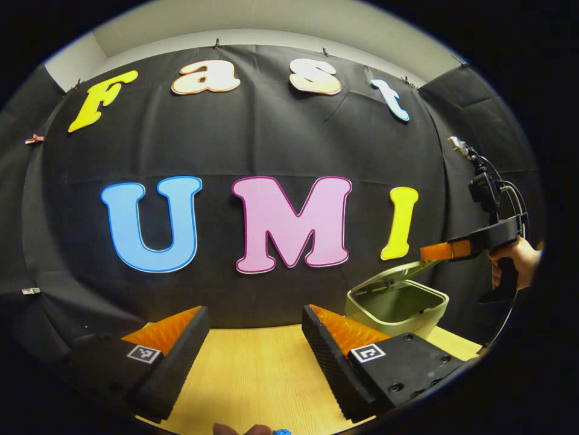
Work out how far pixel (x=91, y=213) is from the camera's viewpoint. 353 mm
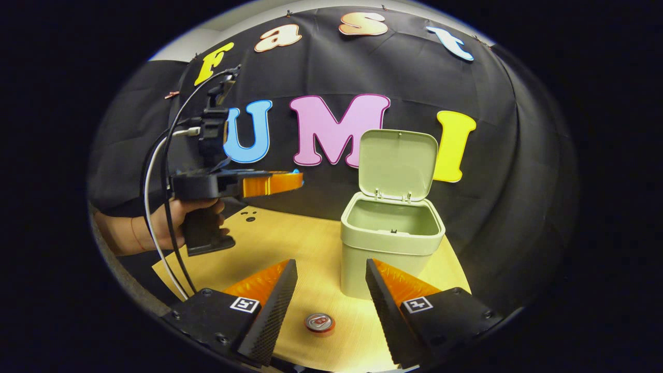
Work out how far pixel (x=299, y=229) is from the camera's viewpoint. 721 mm
